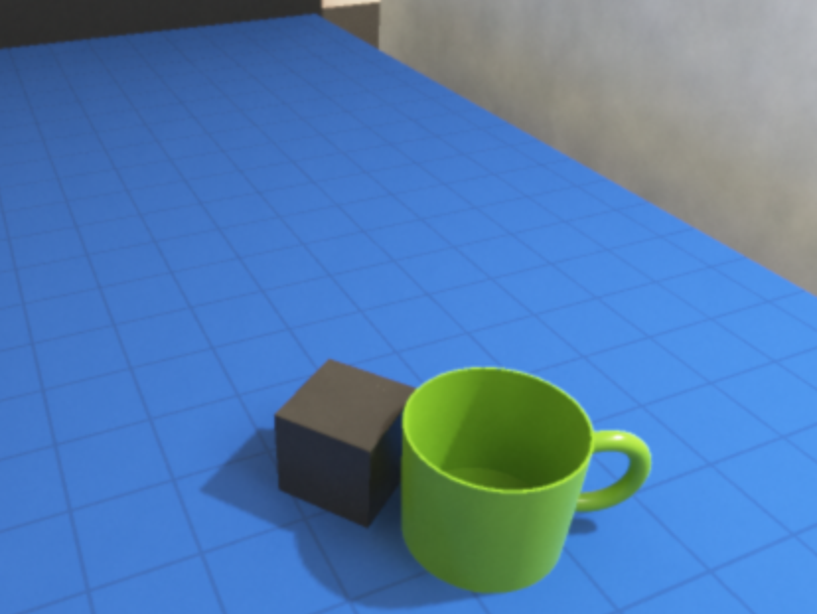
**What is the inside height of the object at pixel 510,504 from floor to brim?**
6.6 cm

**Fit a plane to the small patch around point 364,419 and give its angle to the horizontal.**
0°

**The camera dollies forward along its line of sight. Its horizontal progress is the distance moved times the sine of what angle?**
57°

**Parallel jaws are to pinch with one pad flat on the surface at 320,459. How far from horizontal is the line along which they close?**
0°

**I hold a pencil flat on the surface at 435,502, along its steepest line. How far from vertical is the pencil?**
2°

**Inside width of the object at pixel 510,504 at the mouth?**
8.2 cm

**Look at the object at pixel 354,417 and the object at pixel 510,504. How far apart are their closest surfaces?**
0.7 cm

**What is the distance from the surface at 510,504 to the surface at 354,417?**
9.1 cm

